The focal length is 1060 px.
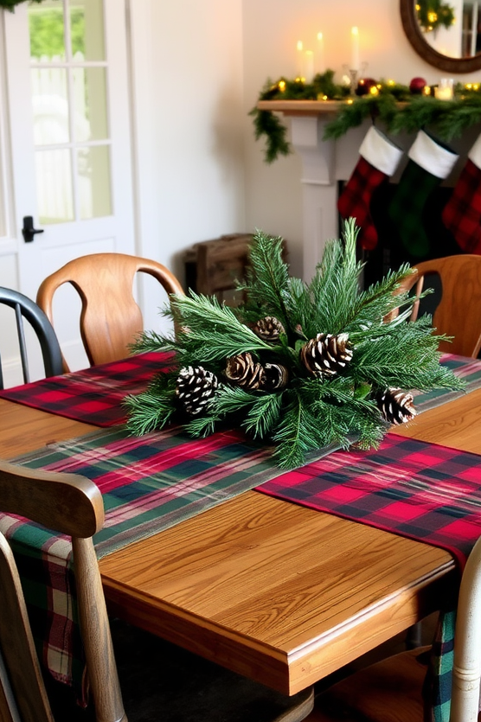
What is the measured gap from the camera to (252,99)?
210 inches

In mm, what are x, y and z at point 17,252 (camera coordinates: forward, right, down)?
(4528, -951, -462)

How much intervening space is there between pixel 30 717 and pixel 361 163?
3538 mm

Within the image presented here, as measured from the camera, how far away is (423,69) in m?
4.61

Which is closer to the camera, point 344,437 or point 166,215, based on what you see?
point 344,437

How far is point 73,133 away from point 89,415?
2868 mm

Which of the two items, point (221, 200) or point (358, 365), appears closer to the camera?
point (358, 365)

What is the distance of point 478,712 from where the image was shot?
1.48 metres

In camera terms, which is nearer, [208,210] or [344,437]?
[344,437]

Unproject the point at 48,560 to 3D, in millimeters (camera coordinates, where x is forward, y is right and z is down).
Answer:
(1417, -250, 259)

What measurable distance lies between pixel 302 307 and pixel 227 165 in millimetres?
3536

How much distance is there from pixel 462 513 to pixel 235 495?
342 millimetres

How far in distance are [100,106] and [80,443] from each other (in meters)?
3.17

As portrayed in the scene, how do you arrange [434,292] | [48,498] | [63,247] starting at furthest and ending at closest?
[63,247] → [434,292] → [48,498]

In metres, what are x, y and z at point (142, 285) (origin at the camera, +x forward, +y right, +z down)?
(5.02, -0.46, -0.36)

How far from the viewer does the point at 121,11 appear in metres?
4.70

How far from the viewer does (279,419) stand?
1857 mm

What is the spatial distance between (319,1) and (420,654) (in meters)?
3.81

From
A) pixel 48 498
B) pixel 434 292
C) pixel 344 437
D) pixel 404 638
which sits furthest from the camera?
pixel 434 292

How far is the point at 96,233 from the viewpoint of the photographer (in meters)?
4.83

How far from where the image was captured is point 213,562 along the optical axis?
56.5 inches

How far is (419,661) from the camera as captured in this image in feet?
5.73

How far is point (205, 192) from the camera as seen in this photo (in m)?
5.28
